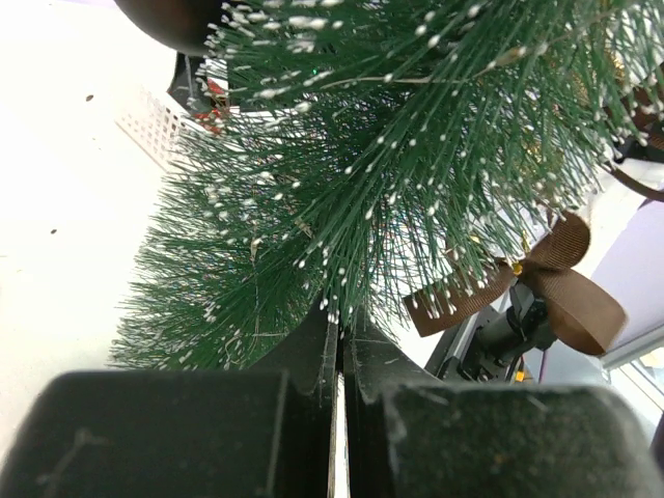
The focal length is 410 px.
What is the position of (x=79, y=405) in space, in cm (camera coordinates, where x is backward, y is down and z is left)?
(-3.2, 1.2, 2.1)

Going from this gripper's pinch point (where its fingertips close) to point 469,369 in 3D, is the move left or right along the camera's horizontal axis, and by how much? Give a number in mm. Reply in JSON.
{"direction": "right", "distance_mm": 178}

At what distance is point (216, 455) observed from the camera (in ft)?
0.098

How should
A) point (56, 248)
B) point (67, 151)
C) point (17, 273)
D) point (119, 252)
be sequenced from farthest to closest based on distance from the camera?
point (67, 151) → point (119, 252) → point (56, 248) → point (17, 273)

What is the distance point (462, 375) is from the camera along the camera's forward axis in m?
0.537

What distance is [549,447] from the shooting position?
0.098ft

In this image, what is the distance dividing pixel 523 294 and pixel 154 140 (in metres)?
0.497

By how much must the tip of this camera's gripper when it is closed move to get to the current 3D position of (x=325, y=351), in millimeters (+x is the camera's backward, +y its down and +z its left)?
(60, 3, 4)

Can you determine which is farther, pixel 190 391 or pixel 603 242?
pixel 603 242

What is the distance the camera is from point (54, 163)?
0.384 metres

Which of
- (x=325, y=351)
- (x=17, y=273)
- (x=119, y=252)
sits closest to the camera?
(x=325, y=351)

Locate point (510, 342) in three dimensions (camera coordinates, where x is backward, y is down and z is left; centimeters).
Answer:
(-56.1, 13.0, -24.2)

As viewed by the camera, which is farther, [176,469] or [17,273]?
[17,273]

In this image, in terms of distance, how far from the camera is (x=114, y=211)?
1.278 ft

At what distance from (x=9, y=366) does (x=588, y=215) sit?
0.514 m

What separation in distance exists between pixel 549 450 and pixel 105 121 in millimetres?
538

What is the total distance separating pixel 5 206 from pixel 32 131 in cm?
10.5

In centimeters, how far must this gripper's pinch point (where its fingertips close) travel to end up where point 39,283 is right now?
28.0

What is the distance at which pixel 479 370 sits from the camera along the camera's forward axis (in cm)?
55.1

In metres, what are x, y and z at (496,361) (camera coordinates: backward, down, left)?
(-0.577, 0.160, -0.228)

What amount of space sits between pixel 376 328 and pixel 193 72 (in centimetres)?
37.7

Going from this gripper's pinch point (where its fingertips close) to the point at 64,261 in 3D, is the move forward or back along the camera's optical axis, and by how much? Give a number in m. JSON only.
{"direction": "forward", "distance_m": 0.181}

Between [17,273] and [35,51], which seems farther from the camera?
[35,51]

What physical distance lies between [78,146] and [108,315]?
200 millimetres

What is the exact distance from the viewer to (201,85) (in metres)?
0.395

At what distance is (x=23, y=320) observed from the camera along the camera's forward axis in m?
0.287

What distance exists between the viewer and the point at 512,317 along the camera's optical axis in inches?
22.25
